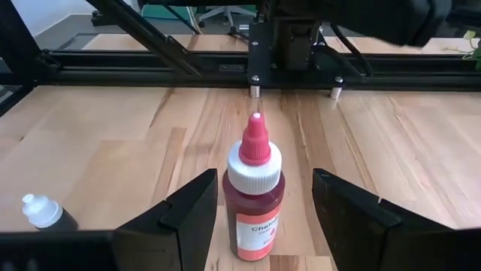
If paper is unrolled rightward across the image from beyond both, which of the pink-tipped bottle at pixel [252, 179] or the white cap at pixel [42, 210] vanishes under it second?
[1] the pink-tipped bottle
[2] the white cap
-> 1
To place a cup beside the pink-tipped bottle at pixel [252, 179] on the side away from the white cap at pixel [42, 210], should it go left or right of the pink-tipped bottle at pixel [252, 179] in the image?
[1] right
[2] left
-> 1
